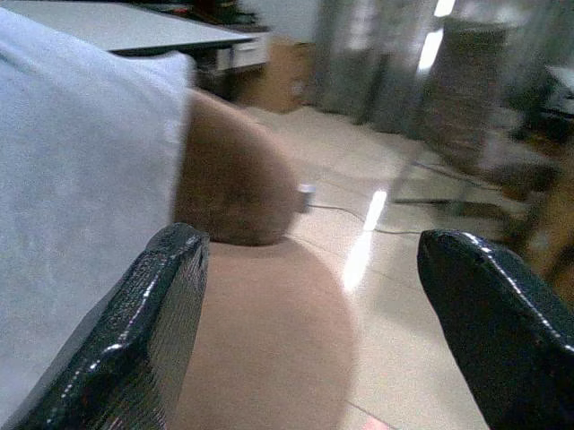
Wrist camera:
Q1. Is the spot at pixel [143, 267] nearer than 3.8cm to the camera or not? Reply YES or NO.
A1. NO

Q2. Camera-to-spot at pixel [147, 329] range?
A2. about 6.1cm

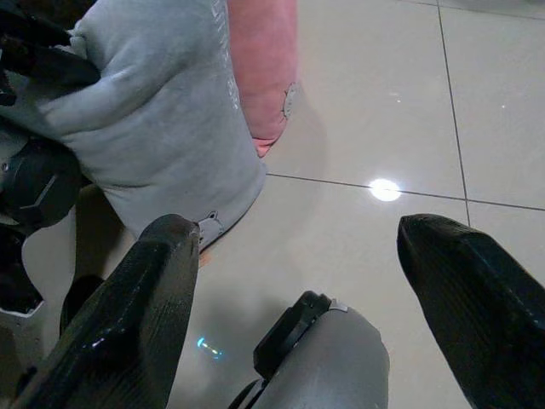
Q3. Is the spot at pixel [93, 63] nearer than 60cm to the camera or not? Reply YES or NO.
A3. YES

Q4. Camera-to-spot at pixel [283, 63] range?
A4. about 52.1cm

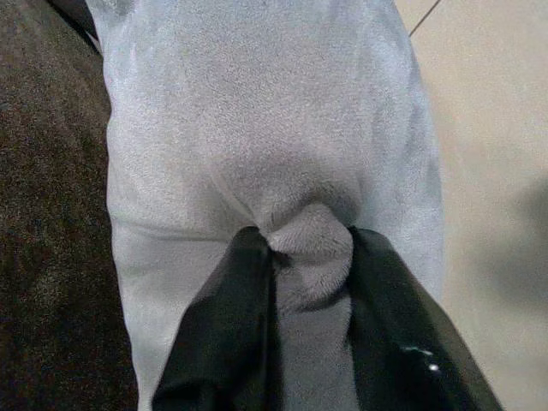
Q5. Is the spot at pixel [140, 110] nearer than 4.5cm to the camera or not? Reply YES or NO.
A5. NO

Q6. Camera-to-spot at pixel [438, 183] range?
A6. about 12.1cm

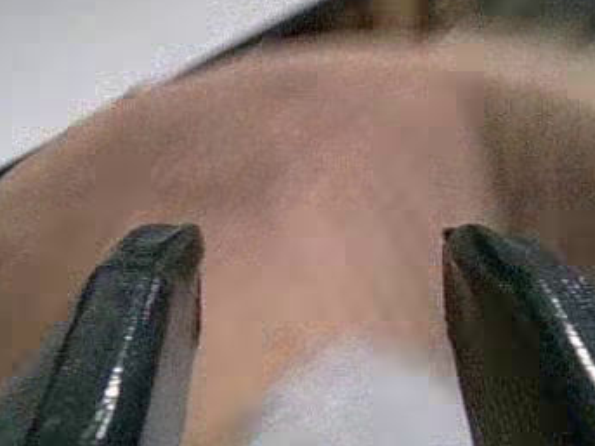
Q7. Is the spot at pixel [264, 217] nearer than 90cm to the camera or not? Reply YES or NO.
A7. YES

Q8. Camera-to-spot at pixel [78, 321] range?
A8. about 7.1cm

